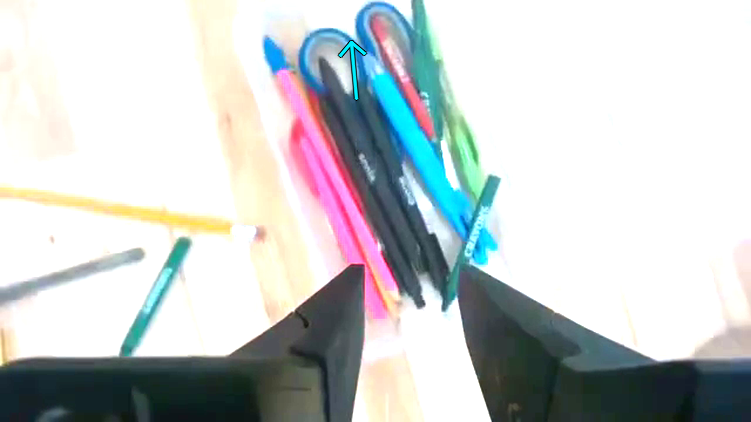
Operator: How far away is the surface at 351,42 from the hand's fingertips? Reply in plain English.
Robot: 0.191 metres.
